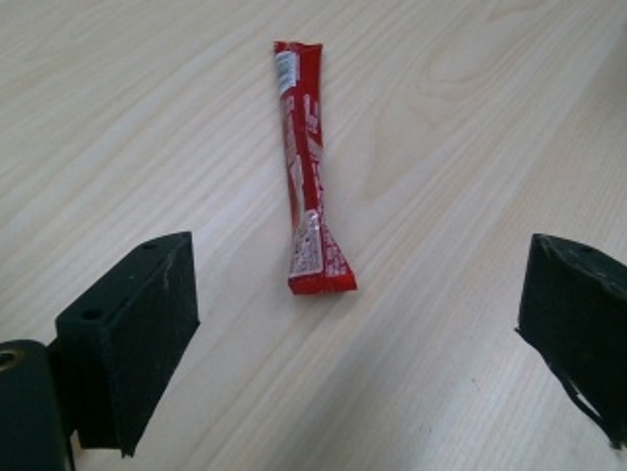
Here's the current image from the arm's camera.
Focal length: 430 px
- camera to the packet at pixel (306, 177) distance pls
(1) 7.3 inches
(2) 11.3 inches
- 1
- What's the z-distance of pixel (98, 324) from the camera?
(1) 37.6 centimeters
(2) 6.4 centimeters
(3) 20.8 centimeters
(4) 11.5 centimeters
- 2
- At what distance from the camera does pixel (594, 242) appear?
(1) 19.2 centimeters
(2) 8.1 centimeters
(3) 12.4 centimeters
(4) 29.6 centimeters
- 1
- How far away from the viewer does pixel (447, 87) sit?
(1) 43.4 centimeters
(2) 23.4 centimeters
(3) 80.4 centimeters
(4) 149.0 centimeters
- 2
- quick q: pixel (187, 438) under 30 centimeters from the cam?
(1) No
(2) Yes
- 2
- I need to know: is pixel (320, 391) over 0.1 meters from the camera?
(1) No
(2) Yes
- 2
